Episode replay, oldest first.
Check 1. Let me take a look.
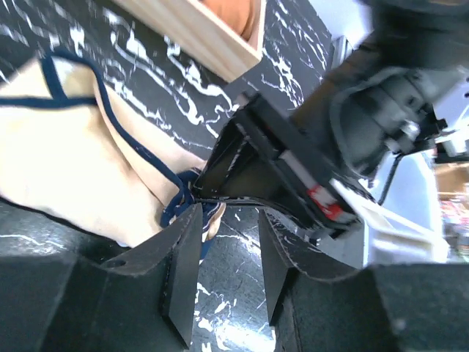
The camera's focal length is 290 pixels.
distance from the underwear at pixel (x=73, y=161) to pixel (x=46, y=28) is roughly 10.2 centimetres
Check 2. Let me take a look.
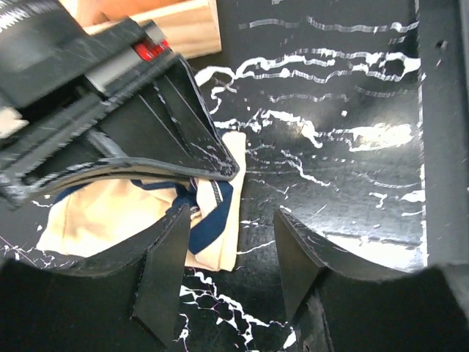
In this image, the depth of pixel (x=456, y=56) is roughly 22.1 centimetres.
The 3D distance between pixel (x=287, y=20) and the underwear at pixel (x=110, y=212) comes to 22.2 centimetres.
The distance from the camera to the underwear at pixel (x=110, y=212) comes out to 21.3 centimetres.
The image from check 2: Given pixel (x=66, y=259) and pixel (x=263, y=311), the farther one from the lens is pixel (x=66, y=259).
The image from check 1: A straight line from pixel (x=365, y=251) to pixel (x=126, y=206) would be 38.2 centimetres long.
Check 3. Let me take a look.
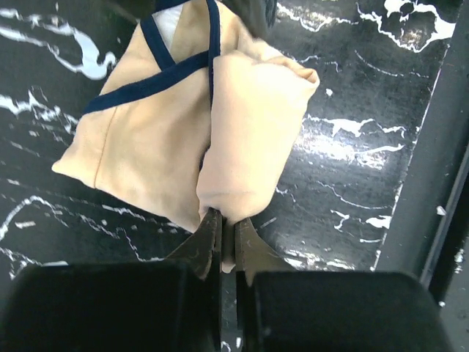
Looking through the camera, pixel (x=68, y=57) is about 15.0 centimetres away.
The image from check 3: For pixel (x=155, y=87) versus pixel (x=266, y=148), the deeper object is pixel (x=155, y=87).
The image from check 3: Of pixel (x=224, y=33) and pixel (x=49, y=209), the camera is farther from pixel (x=49, y=209).
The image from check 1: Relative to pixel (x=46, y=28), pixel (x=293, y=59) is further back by 25.2 centimetres.
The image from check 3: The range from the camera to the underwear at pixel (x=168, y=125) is 14.6 centimetres.
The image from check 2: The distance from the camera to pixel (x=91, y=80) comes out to 11.8 centimetres.
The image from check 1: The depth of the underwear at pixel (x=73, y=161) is 18.7 centimetres.
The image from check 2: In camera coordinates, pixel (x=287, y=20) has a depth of 25.3 centimetres.
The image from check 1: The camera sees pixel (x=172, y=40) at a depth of 28.0 centimetres.
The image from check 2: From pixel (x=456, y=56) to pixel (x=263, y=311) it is 24.1 centimetres.
